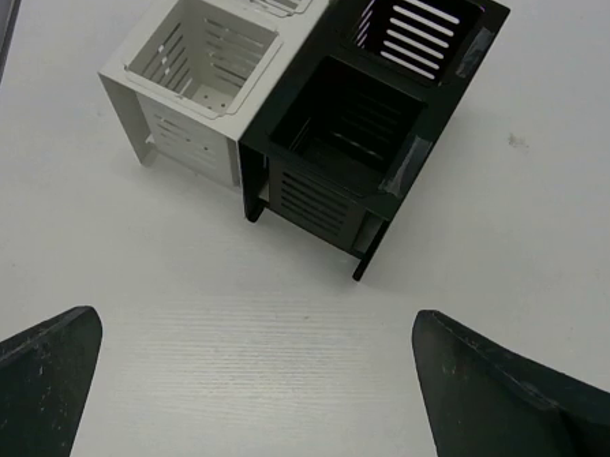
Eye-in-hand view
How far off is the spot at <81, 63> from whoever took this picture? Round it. 51 centimeters
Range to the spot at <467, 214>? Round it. 46 centimeters
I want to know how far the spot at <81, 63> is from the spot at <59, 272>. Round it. 21 centimeters
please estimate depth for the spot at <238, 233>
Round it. 45 centimeters
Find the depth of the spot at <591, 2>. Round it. 56 centimeters
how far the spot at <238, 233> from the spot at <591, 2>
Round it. 43 centimeters
